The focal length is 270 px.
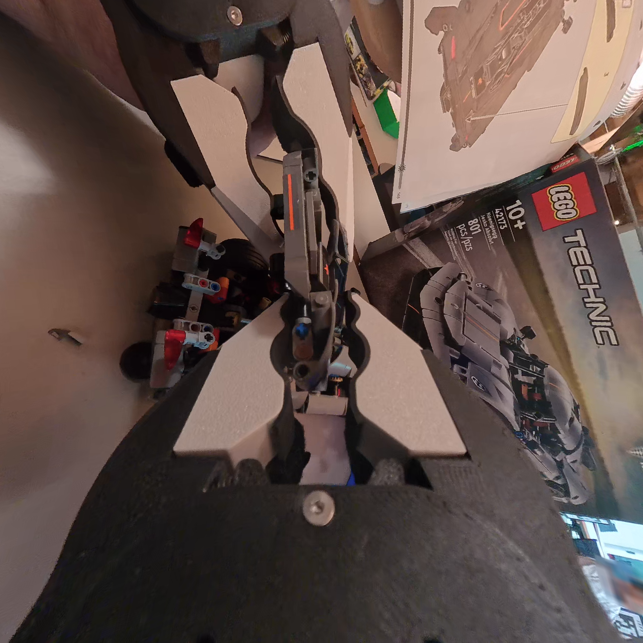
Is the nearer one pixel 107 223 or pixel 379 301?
pixel 107 223

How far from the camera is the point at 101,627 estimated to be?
3.7cm

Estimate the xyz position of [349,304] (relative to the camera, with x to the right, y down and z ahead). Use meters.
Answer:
(0.013, -0.008, 0.124)

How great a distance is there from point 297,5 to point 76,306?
0.618 ft

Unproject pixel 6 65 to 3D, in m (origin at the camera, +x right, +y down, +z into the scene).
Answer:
(-0.186, -0.151, 0.159)

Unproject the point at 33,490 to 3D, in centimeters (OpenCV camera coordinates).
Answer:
(-13.7, 8.1, 12.9)

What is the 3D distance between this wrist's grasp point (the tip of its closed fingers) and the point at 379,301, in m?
0.27

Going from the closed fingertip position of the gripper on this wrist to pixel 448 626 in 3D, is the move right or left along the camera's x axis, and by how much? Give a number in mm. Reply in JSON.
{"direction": "right", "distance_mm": 17}

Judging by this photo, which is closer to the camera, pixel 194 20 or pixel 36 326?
pixel 194 20

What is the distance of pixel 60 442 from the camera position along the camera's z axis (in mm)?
139

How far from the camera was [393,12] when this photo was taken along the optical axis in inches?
7.36

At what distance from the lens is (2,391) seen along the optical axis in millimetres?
129

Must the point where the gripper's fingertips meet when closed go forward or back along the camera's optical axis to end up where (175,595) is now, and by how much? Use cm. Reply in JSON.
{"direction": "back", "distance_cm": 11.3}

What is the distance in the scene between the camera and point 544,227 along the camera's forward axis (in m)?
0.28

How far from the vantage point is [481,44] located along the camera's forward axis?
18.3cm

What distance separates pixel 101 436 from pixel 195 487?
140 millimetres

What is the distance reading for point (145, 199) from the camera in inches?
7.89

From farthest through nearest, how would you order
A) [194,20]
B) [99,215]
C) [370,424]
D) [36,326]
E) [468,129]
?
[468,129] → [99,215] → [36,326] → [194,20] → [370,424]

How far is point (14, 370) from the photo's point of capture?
133 millimetres

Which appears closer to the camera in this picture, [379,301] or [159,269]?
[159,269]

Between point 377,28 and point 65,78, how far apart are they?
0.704ft

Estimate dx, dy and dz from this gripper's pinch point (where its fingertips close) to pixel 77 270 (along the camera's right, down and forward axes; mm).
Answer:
(-146, -16, 9)

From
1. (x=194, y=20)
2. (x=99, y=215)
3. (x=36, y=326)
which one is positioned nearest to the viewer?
(x=194, y=20)

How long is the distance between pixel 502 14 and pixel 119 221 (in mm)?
291

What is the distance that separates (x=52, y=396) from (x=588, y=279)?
1.408 ft

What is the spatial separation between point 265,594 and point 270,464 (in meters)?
0.19

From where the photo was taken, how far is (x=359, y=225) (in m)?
0.45
